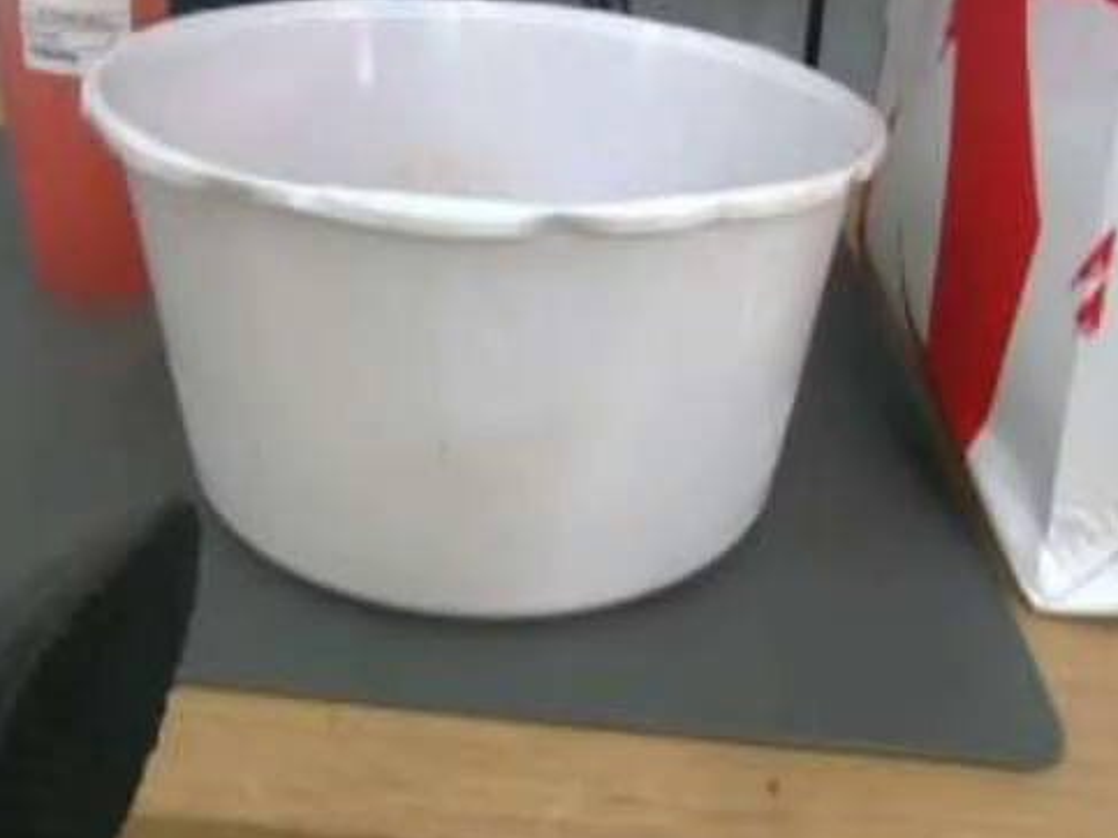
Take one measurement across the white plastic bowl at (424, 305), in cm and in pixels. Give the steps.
Real span ≈ 17.1 cm
Edges: (154, 287), (808, 331)
Span in the image = √((808 − 154)² + (331 − 287)²) = 655 px
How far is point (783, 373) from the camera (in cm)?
31.1
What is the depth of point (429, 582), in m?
0.292
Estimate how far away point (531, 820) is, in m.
0.247
